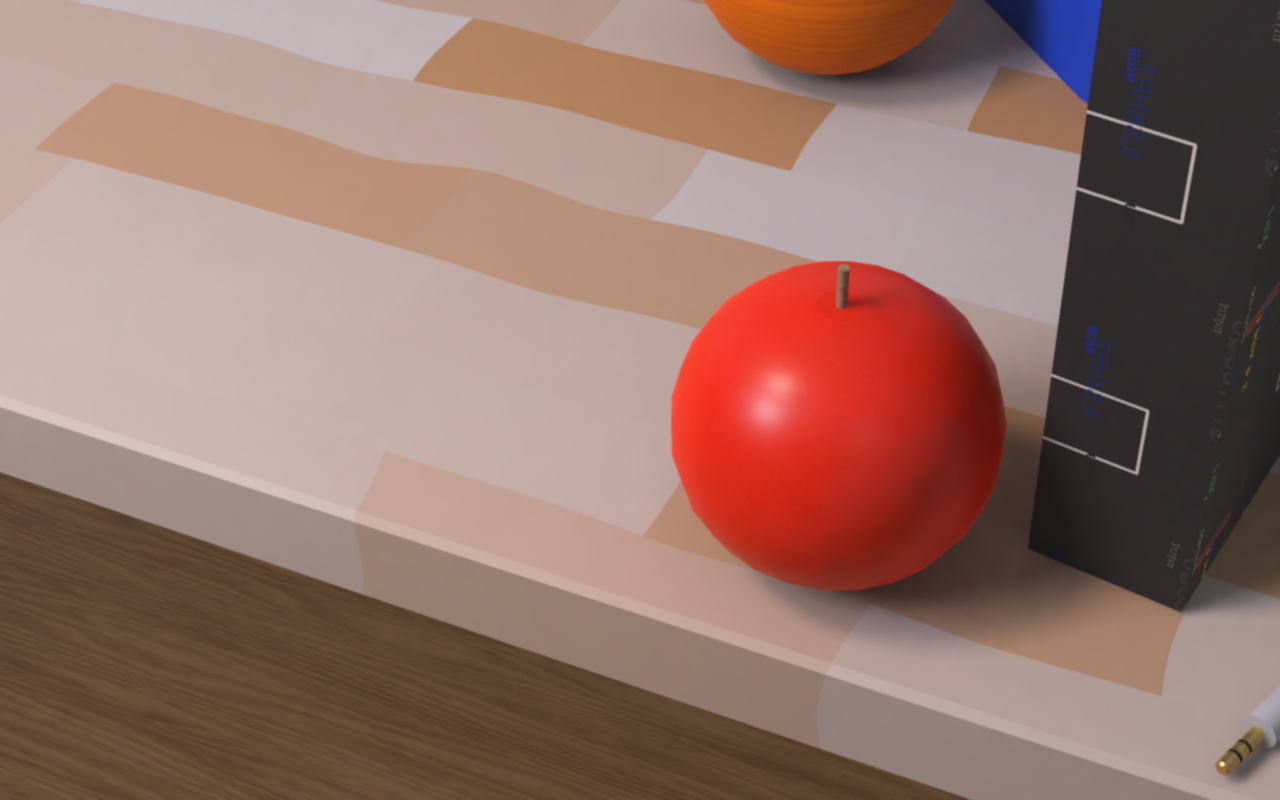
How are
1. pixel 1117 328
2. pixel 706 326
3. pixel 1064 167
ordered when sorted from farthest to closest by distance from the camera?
pixel 1064 167 > pixel 706 326 > pixel 1117 328

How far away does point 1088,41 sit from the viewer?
0.607m

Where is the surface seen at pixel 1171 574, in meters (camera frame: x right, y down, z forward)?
(0.118, 0.039, 0.457)

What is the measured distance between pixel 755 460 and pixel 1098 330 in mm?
76

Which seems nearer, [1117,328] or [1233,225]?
[1233,225]

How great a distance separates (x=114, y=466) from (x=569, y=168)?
16.0 cm

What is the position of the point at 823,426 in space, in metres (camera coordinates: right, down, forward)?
(0.038, 0.005, 0.426)

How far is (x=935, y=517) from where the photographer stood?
0.437 metres

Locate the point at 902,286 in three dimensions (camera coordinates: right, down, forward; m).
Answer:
(0.057, -0.025, 0.448)

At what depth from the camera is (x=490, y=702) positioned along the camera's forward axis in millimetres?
1498

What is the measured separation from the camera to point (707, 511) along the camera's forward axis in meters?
0.449

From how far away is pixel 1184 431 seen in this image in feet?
1.415

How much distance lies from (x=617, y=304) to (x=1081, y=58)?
0.553ft

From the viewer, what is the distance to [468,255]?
57.1 cm

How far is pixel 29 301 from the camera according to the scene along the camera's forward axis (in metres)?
0.561

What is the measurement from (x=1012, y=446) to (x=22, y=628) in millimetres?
1212

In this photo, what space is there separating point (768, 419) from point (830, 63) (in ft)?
0.684

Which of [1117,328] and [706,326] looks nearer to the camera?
[1117,328]

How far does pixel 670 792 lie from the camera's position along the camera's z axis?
143.2 centimetres

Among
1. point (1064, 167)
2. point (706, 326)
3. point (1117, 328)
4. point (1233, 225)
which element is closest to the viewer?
point (1233, 225)

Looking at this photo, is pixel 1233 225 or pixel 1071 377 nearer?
pixel 1233 225

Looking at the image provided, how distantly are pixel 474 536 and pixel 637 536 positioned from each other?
0.127 feet

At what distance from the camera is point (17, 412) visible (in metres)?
0.530
